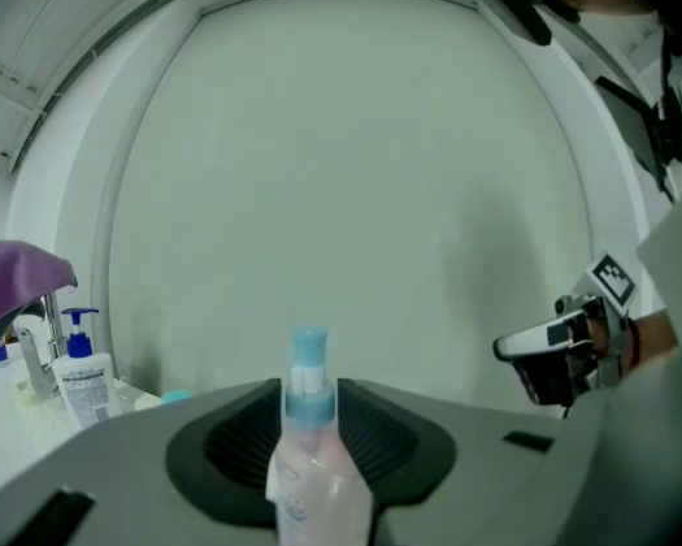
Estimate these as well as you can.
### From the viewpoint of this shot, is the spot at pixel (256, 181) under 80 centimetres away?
yep

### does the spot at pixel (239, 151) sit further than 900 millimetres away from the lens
nope

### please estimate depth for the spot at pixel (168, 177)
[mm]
Maybe 369 millimetres.

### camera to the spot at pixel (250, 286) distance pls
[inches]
14.3 inches from the camera.

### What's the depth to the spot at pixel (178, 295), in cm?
Roughly 35.1 centimetres from the viewpoint.

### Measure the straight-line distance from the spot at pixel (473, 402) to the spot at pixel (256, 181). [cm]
About 70.2 centimetres, straight-line.

